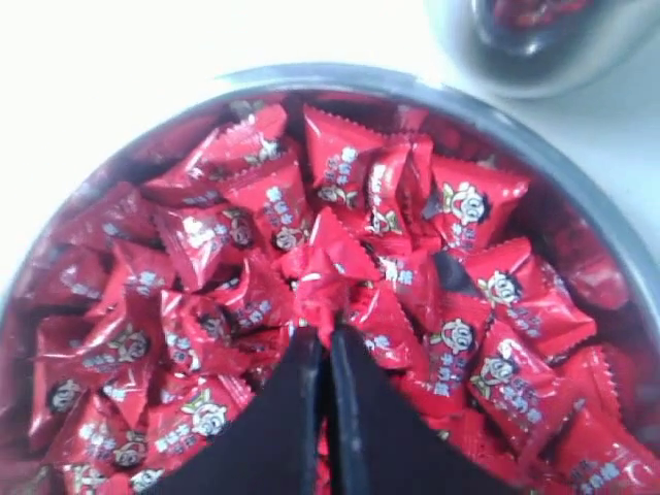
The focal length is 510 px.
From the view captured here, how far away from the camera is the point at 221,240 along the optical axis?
0.183 m

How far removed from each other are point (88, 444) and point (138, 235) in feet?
0.256

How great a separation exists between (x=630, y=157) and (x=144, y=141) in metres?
0.169

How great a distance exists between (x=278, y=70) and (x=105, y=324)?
0.331 feet

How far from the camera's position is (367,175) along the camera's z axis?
17.9 cm

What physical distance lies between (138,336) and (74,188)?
5.5 centimetres

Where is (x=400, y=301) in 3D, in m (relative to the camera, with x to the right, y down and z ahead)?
(0.024, 0.026, 0.172)

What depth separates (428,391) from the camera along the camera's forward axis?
0.556ft

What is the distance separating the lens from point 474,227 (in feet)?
0.549

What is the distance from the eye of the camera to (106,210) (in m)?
0.172

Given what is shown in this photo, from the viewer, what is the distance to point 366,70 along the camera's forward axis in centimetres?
15.9

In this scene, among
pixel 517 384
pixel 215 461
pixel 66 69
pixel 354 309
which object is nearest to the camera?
pixel 215 461

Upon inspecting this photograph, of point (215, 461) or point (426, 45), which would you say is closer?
point (215, 461)

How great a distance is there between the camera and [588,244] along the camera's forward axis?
0.153 metres

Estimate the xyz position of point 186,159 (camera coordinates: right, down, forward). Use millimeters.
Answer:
(-51, -24, 184)

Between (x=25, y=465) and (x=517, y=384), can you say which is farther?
(x=25, y=465)

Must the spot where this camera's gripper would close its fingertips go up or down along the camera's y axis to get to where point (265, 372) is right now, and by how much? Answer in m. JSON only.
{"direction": "down", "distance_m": 0.019}

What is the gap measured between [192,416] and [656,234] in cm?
16.9

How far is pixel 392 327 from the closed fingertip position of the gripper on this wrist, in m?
0.054

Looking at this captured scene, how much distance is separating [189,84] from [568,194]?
149mm

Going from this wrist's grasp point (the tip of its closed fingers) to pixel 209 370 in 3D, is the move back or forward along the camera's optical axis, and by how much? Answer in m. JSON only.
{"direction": "forward", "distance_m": 0.047}

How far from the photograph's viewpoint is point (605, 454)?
15.0cm

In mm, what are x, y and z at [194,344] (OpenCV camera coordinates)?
(-43, 38, 162)

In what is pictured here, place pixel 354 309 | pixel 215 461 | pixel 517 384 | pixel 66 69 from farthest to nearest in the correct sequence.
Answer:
pixel 66 69, pixel 354 309, pixel 517 384, pixel 215 461

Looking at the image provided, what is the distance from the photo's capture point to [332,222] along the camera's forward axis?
176 mm

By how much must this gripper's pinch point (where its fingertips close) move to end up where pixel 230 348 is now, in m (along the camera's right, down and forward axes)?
(-0.031, 0.007, 0.042)

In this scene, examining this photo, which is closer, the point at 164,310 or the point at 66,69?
the point at 164,310
